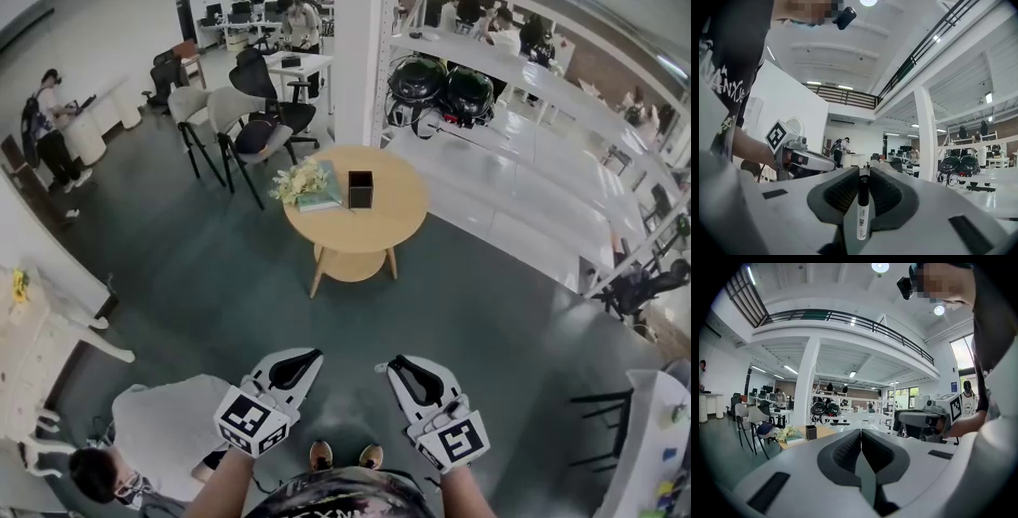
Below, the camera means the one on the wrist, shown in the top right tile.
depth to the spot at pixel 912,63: 5.8 feet
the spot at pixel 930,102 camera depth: 4.2 feet
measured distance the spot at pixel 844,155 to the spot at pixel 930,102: 12.9 feet
